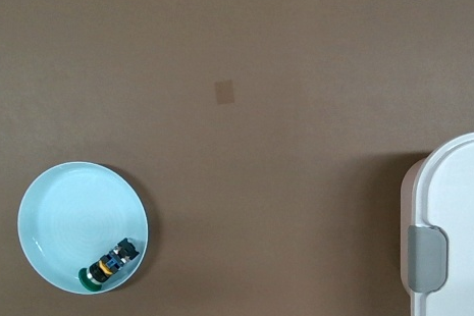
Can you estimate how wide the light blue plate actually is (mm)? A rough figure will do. 183
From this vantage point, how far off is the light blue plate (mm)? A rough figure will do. 556
